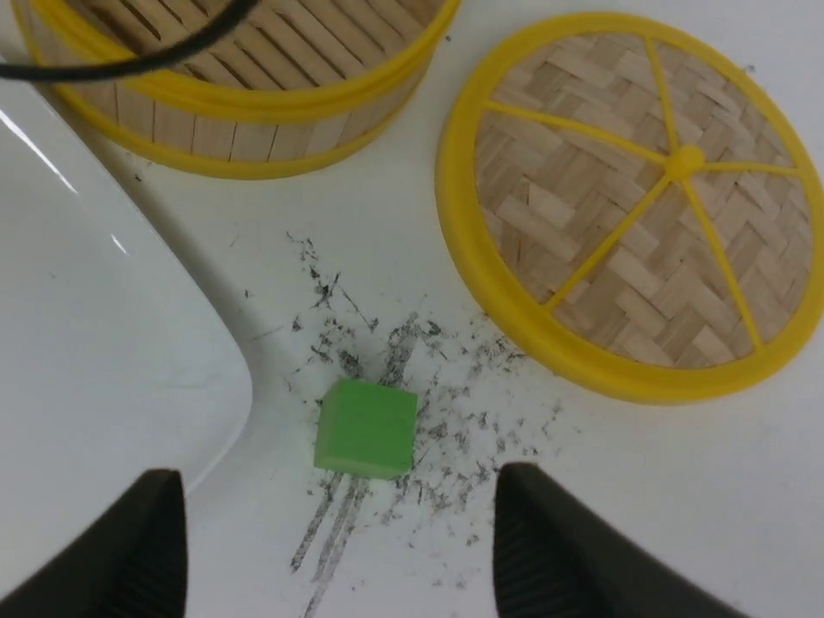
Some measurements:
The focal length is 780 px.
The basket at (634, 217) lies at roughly 388 millimeters from the camera.
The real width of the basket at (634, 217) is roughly 219 millimeters.
